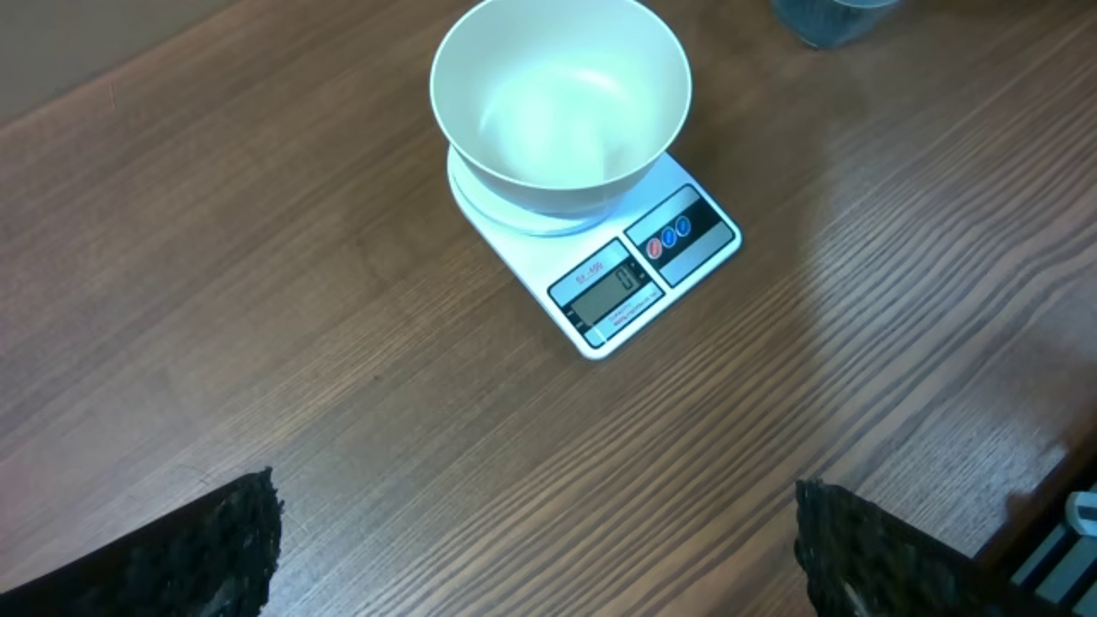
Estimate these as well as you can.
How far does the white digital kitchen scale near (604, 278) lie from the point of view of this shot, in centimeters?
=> Roughly 39.4 centimeters
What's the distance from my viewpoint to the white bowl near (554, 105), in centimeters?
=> Roughly 41.9 centimeters
